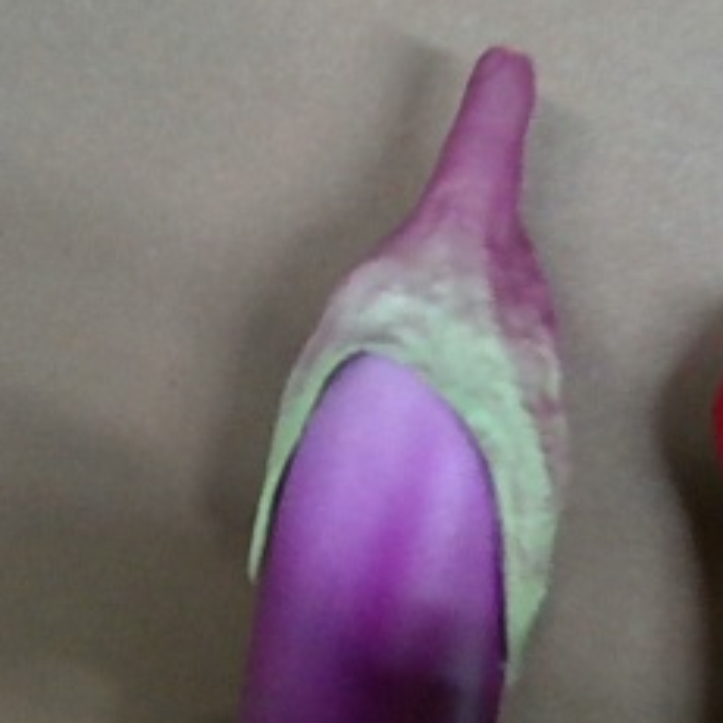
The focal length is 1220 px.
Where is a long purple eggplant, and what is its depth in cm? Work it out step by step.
Location: (417, 464)
Edge pixels: (262, 581), (523, 632)
Apparent span = √((523 - 262)² + (632 - 581)²) = 266 px
Physical span ≈ 3.4 cm
Distance from the camera = focal length × physical span / apparent span = 1220 × 3.4 / 266 = 15.6 cm
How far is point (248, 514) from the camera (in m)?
0.178
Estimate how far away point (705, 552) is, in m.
0.182
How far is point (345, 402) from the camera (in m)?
0.145
